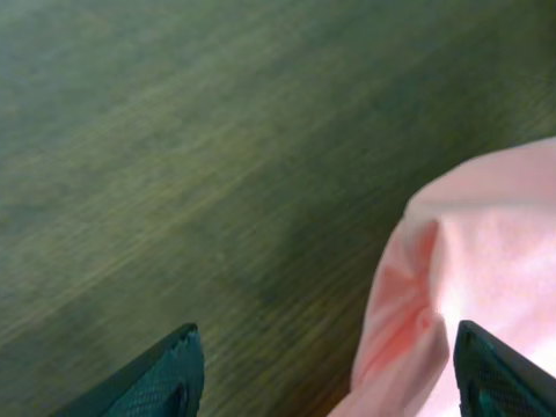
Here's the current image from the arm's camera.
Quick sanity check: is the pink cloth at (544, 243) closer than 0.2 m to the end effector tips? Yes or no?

yes

